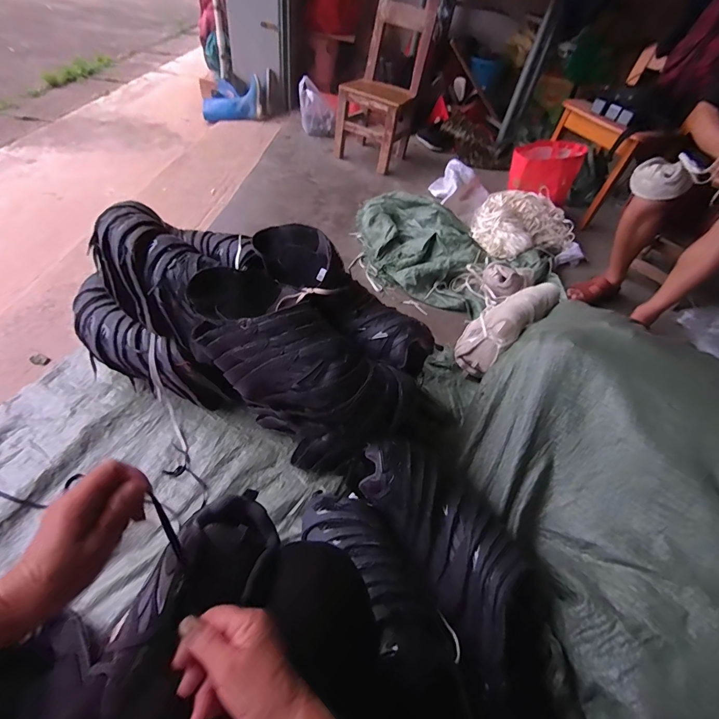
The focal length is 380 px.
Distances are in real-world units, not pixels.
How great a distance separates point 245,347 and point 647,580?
869 millimetres

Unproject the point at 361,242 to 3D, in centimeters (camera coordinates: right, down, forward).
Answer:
(0.7, -47.9, 157.2)

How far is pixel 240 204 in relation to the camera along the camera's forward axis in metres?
1.675

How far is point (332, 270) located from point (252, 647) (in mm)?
658

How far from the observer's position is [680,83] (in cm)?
166.3

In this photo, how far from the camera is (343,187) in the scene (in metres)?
1.936

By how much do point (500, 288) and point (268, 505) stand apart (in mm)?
1069

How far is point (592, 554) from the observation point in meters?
0.790

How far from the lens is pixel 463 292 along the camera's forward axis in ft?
4.568

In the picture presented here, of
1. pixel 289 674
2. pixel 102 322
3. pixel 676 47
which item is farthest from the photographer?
pixel 676 47

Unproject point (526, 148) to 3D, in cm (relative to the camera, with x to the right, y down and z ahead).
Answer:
(80.2, -101.3, 184.6)

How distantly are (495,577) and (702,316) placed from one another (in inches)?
46.41

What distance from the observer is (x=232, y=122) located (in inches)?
91.33

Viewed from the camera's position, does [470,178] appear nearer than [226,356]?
No

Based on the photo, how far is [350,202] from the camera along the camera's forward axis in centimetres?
181.1

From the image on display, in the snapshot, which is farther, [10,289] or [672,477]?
[10,289]

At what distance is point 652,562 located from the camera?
0.735 m

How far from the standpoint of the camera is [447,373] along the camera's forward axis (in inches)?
46.11

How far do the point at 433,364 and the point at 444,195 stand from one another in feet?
3.474

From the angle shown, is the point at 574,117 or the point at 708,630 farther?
the point at 574,117

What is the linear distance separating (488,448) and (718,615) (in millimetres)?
461

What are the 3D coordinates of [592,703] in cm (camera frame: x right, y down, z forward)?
(40.5, 59.8, 66.9)

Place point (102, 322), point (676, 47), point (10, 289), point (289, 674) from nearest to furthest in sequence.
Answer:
point (289, 674)
point (102, 322)
point (10, 289)
point (676, 47)
